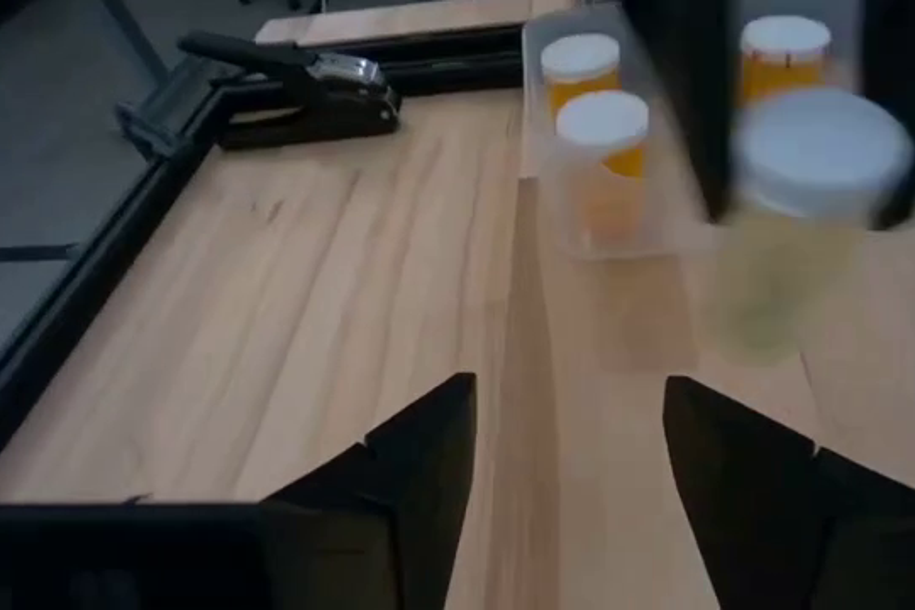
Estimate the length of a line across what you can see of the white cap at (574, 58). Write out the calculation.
Physical size ≈ 4.4 cm
Opposite edges: (543, 65), (619, 49)
Size in the image = √((619 - 543)² + (65 - 49)²) = 78 px
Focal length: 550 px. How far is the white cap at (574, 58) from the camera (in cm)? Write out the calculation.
Depth = focal length · physical size / size in the image = 550 · 4.4 / 78 = 31.0 cm
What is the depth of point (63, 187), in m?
1.968
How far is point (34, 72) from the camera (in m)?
2.636
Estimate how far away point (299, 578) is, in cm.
4.1
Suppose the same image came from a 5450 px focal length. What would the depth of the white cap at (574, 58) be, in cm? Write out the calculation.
Depth = focal length · physical size / size in the image = 5450 · 4.4 / 78 = 307.4 cm
